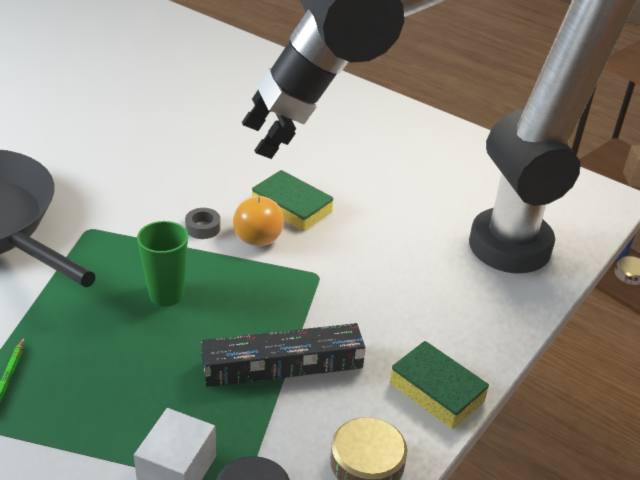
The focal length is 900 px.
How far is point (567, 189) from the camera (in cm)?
123.4
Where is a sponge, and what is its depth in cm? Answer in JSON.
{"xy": [439, 384], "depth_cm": 108.9}
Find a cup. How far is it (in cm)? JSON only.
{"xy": [164, 263], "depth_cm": 115.2}
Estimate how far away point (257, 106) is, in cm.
110.2
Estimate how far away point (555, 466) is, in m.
1.939
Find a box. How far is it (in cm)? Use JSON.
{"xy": [282, 354], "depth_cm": 110.0}
